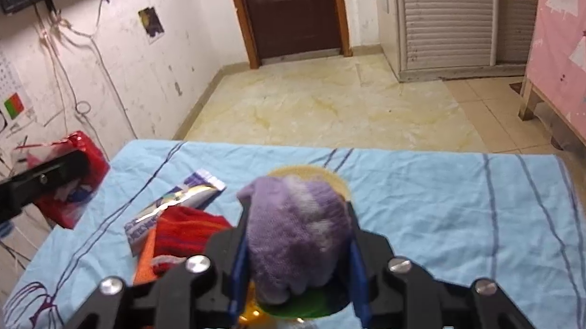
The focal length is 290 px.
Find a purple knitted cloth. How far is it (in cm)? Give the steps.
Position in the image: (298, 224)
Opposite edges: (248, 244), (350, 226)
Span in the image = sqrt((350 - 248)^2 + (244 - 226)^2) = 104 px
True span: about 3.4 cm
Depth = focal length * true span / span in the image = 290 * 3.4 / 104 = 9.5 cm
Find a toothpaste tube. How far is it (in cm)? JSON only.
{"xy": [201, 186], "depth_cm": 28.8}
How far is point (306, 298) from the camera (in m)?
0.092
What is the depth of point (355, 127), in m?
1.630
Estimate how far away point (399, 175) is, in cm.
26.2
